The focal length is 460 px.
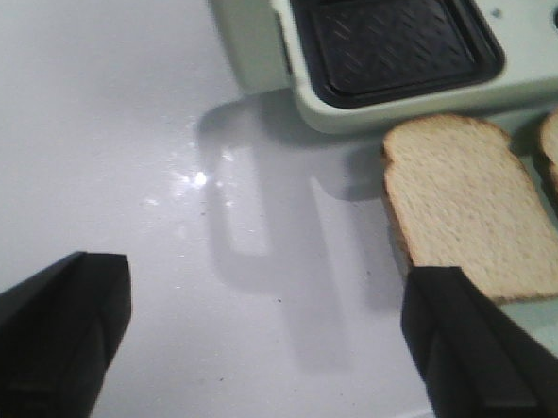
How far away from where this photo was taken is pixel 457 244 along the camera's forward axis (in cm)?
30.2

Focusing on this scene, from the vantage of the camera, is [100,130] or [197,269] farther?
[100,130]

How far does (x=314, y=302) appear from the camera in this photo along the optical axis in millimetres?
313

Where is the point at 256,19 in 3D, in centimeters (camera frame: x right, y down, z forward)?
(-1.1, -9.2, 22.1)

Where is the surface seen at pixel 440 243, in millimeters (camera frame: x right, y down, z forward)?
(103, 22, 299)

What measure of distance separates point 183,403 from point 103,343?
0.219 metres

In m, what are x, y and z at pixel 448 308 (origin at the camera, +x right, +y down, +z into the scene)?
(0.033, 0.019, 0.093)

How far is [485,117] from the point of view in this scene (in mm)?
363

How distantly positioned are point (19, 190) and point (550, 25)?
416mm

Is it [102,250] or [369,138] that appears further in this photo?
[369,138]

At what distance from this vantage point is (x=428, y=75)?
32.4 centimetres

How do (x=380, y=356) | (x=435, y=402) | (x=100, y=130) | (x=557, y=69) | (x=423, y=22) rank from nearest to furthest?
(x=435, y=402) → (x=380, y=356) → (x=557, y=69) → (x=423, y=22) → (x=100, y=130)

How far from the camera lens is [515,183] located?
32.8cm

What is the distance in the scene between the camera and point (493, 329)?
8.6cm

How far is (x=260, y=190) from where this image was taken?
35.1cm

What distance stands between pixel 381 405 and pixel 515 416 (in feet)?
0.771

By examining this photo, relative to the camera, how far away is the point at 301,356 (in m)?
0.298

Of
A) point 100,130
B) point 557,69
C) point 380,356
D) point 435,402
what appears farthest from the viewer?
point 100,130

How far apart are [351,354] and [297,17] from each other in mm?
245

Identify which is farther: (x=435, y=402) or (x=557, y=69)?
(x=557, y=69)

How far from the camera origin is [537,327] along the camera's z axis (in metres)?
0.306

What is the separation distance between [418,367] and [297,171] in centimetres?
26.6

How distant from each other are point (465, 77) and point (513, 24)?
0.063 metres
